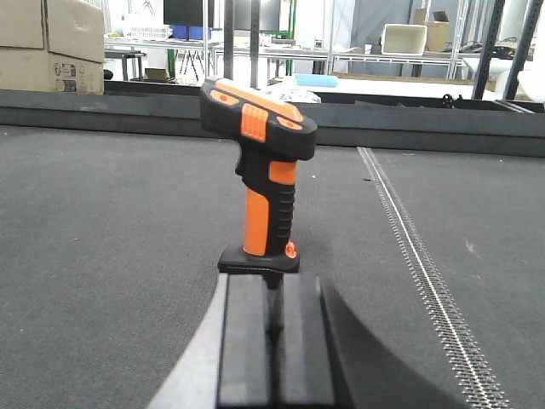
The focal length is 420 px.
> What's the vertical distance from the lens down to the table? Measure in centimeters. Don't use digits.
Twenty-three centimetres
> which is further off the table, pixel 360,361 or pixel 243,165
Pixel 360,361
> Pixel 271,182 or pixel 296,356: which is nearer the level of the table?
Pixel 271,182
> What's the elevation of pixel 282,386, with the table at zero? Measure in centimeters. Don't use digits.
Seventeen centimetres
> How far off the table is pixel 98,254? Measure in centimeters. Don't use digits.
Zero centimetres
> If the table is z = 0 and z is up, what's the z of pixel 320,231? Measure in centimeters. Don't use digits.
Zero centimetres
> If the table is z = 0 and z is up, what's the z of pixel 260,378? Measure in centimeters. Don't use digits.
Seventeen centimetres
